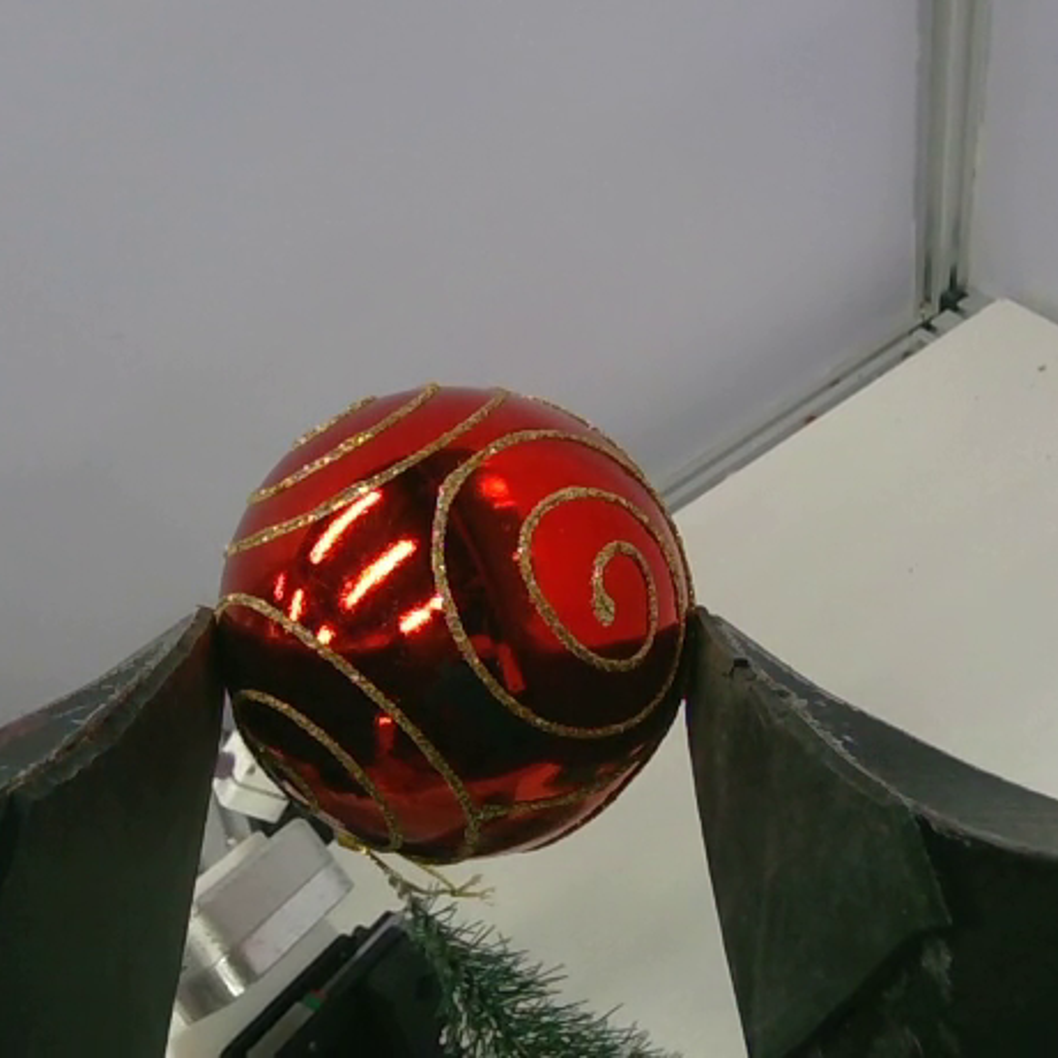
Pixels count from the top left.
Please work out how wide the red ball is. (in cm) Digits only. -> 6.7
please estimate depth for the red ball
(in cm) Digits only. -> 11.6
